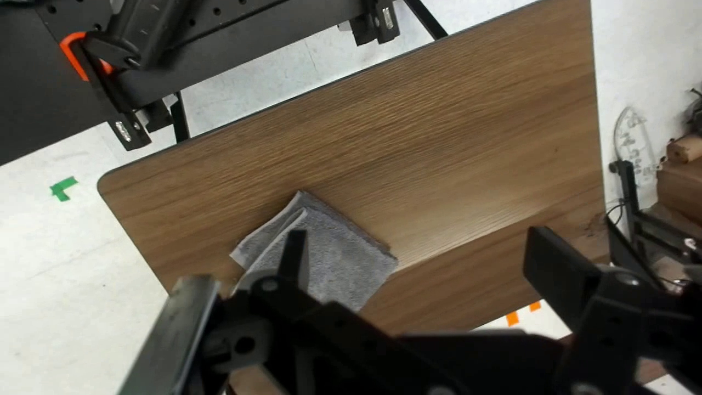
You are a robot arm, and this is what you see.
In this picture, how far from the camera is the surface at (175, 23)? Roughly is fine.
0.33 m.
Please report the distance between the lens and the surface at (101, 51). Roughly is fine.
0.32 m.
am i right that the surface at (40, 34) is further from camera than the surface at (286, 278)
Yes.
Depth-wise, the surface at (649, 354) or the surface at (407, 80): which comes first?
The surface at (649, 354).
